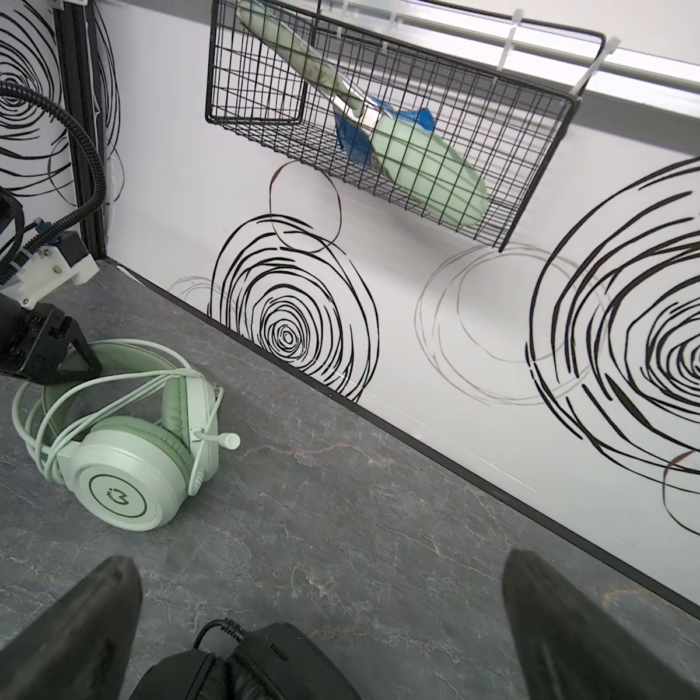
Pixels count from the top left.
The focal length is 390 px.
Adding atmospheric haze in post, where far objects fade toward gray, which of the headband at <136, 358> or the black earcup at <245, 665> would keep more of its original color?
The black earcup
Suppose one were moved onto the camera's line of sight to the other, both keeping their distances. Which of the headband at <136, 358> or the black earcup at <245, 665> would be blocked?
The headband
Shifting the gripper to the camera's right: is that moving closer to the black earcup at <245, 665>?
No
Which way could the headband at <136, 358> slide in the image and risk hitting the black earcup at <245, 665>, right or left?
Right
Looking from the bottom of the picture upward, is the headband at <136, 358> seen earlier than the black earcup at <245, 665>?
No
